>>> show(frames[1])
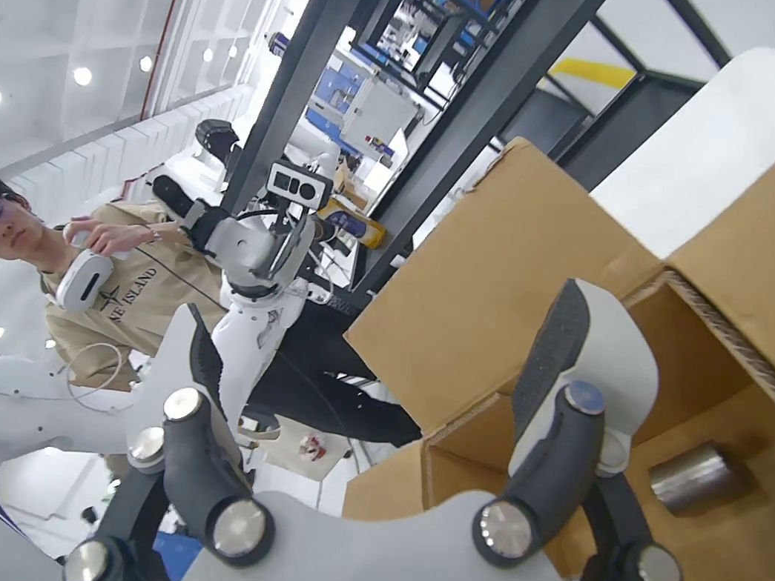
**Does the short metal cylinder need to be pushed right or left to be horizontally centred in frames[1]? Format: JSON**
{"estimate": "left"}

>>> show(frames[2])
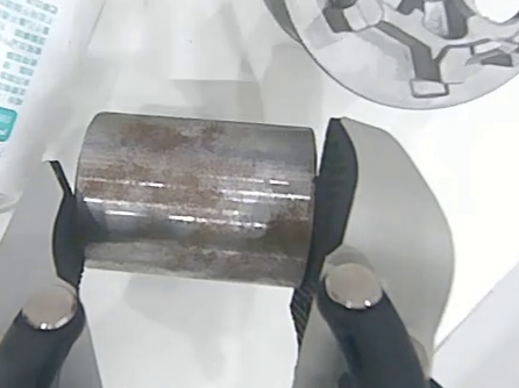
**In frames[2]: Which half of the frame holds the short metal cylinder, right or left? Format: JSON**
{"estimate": "left"}

